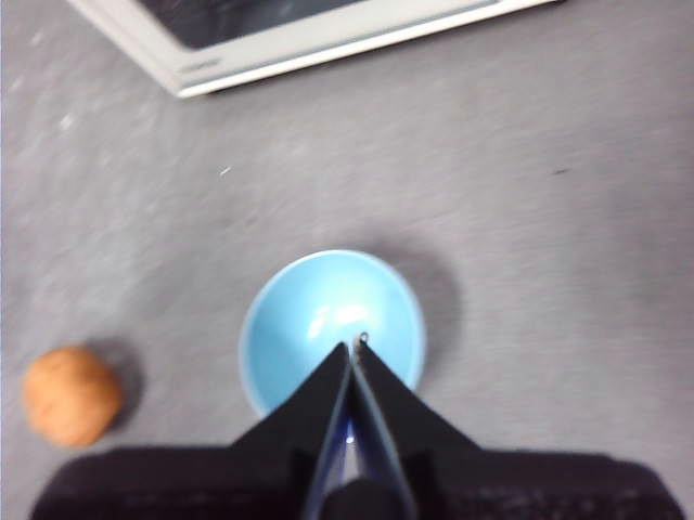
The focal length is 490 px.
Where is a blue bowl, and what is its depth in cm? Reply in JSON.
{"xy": [331, 297], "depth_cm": 35.0}
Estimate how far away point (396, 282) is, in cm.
29.7
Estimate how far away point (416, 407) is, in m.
0.093
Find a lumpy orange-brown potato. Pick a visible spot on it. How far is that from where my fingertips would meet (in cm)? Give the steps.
Where the fingertips would meet: at (355, 352), depth ≈ 13.4 cm
Lumpy orange-brown potato: at (73, 394), depth ≈ 36.7 cm
Forward = object depth - fingertip depth = 36.7 - 13.4 = 23.3 cm
Right of the fingertips ≈ -21.1 cm
Down from the fingertips ≈ 7.6 cm
Distance = √(forward² + right² + down²) = √(23.3² + (-21.1)² + 7.6²) = 32.3 cm
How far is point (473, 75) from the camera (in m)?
0.390
